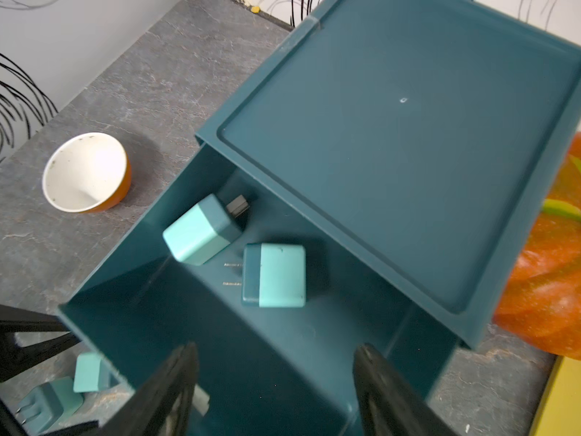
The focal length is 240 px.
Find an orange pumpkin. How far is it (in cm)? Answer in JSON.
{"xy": [551, 276], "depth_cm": 21.8}
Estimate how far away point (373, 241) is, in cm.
13.2
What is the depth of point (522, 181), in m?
0.138
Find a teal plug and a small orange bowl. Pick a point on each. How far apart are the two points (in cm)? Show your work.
Teal plug: pixel (203, 232), depth ≈ 16.7 cm
Small orange bowl: pixel (86, 176), depth ≈ 38.1 cm
Gap in the image plane ≈ 25.4 cm
Depth gap = 38.1 − 16.7 = 21.4 cm
Straight-line distance = √(gap in the image plane² + depth gap²) = √(25.4² + 21.4²) = 33.2 cm
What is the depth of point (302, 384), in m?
0.172
